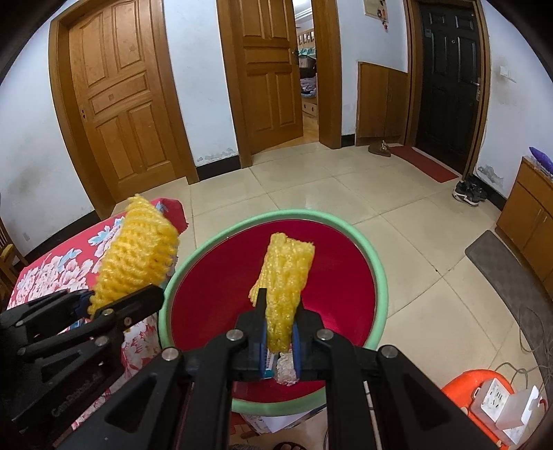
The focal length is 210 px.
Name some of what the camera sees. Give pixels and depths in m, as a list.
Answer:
- red basin (378, 273): 0.187 m

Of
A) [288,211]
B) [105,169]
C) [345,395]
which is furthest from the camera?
[105,169]

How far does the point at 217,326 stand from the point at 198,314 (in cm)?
4.8

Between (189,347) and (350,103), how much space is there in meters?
2.102

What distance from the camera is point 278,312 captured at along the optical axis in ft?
0.309

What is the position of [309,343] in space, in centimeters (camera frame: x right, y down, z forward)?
(1.3, 4.0, 7.6)

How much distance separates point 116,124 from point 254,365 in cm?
192.4

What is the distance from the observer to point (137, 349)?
147 millimetres

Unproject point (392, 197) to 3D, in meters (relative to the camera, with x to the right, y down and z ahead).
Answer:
(0.753, -0.286, 1.221)

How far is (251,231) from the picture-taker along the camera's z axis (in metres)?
0.298

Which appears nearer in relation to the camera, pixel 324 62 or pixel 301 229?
pixel 301 229

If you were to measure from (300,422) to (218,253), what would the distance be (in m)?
0.339

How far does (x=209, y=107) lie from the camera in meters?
1.240

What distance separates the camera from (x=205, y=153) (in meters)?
1.463

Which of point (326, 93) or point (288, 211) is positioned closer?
point (288, 211)

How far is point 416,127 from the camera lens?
178.7cm

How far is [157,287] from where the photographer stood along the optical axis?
0.393 ft

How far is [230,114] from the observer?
1335 millimetres
